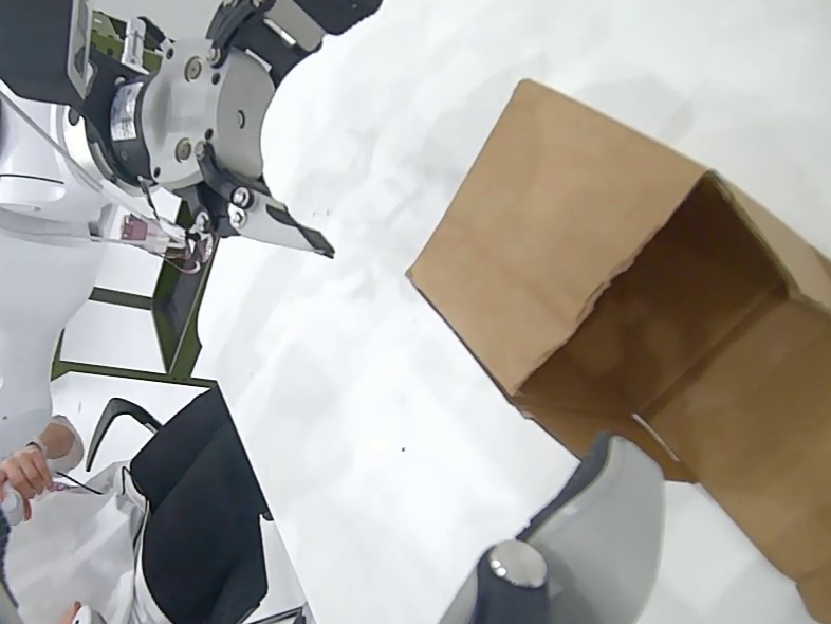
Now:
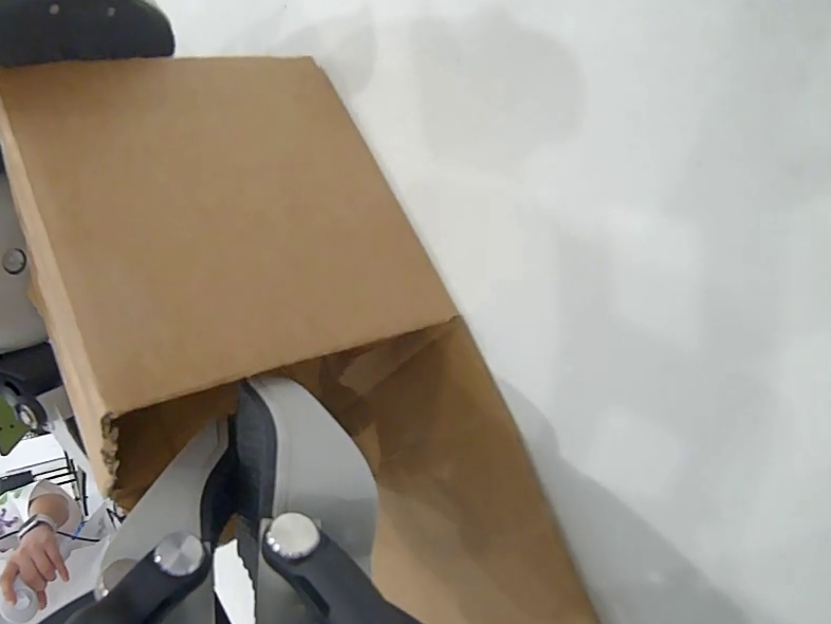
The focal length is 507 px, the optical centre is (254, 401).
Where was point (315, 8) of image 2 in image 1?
[654, 111]
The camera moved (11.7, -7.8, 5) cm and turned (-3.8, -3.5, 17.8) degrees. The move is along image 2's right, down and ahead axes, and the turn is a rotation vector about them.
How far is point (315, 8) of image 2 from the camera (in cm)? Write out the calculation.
Match in image 1: (654, 111)
Lens distortion: too large to triangulate
Estimated depth ≈ 13.0 cm
